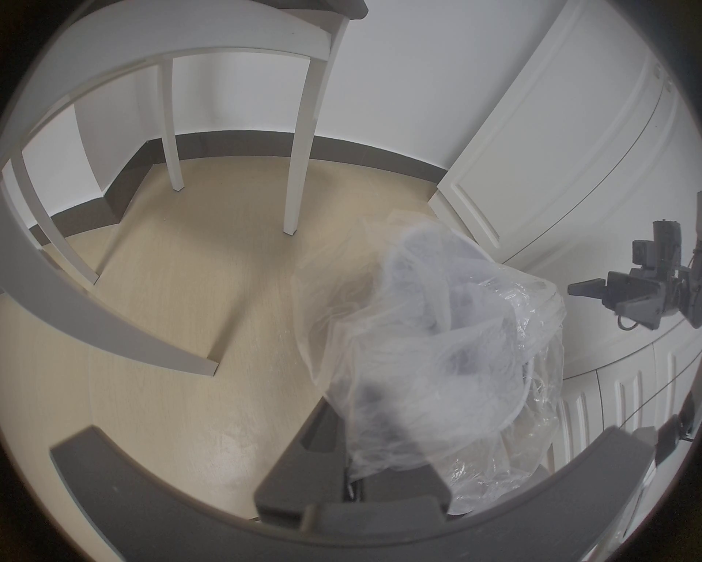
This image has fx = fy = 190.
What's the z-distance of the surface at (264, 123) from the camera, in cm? Around 46.9 centimeters.
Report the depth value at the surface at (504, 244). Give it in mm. About 474 millimeters.
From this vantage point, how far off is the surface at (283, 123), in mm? I'd say 488 millimeters.
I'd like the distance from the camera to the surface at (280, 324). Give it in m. Looks like 0.328 meters.
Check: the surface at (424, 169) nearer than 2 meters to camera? Yes.
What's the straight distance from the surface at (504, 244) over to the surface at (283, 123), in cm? They're about 80.1 centimeters apart.
